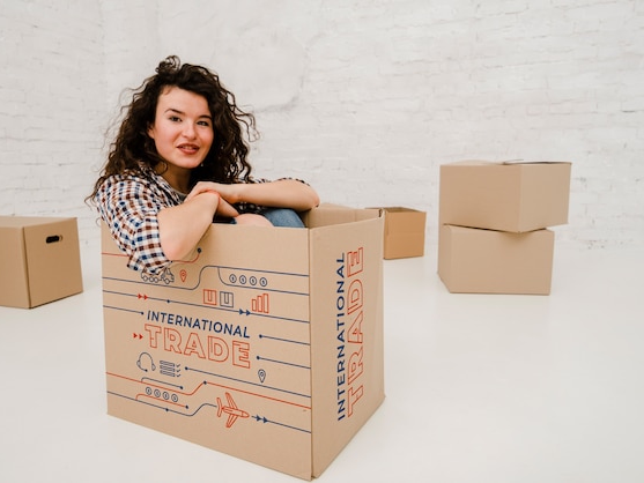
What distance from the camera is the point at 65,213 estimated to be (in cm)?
347

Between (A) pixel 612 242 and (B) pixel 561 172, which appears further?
(A) pixel 612 242

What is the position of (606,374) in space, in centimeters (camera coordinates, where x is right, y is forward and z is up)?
(72, 129, -34)

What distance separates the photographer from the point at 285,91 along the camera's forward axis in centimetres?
351

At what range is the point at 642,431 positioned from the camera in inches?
40.2

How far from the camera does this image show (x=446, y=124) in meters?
3.20

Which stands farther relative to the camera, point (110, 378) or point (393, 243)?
point (393, 243)

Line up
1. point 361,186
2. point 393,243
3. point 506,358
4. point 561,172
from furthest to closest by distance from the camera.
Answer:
point 361,186, point 393,243, point 561,172, point 506,358

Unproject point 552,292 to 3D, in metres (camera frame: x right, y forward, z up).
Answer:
(0.95, 2.09, -0.21)

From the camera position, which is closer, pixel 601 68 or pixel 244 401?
pixel 244 401

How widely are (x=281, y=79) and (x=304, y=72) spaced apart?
0.58ft

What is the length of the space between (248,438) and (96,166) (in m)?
3.32

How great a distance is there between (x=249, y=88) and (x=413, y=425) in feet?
9.93

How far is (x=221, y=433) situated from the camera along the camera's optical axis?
0.95 m

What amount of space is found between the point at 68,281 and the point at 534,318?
5.99ft

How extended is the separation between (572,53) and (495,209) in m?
1.55

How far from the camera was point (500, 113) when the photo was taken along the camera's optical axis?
3102 mm

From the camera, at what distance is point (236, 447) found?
3.06 feet

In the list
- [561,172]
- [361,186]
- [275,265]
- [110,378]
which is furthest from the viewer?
[361,186]

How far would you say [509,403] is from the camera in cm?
114

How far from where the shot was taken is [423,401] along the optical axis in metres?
1.16

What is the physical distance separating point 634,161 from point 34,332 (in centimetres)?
317

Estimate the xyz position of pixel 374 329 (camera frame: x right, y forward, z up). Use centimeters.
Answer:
(11, 104, -18)
